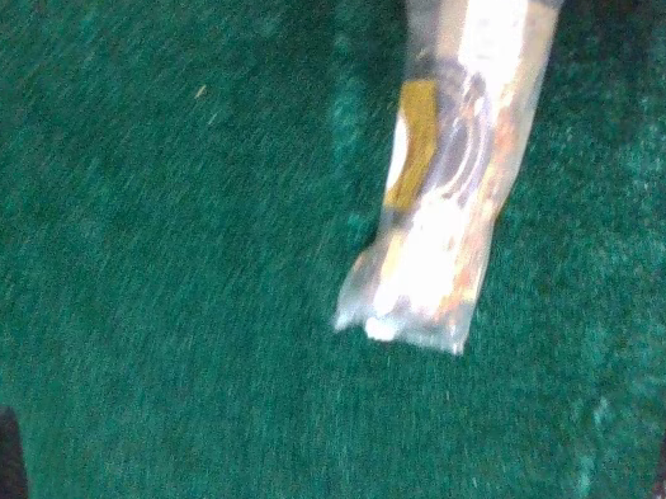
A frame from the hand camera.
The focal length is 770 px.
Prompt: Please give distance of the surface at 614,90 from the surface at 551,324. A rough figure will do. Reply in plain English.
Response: About 8 centimeters.

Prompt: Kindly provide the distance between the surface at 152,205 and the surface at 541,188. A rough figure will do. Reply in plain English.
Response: That's roughly 14 centimeters.

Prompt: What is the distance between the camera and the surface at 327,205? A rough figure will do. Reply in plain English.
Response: Depth: 28 centimeters.

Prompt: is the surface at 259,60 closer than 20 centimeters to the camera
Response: No

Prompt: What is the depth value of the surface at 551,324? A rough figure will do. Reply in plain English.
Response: That's 28 centimeters.

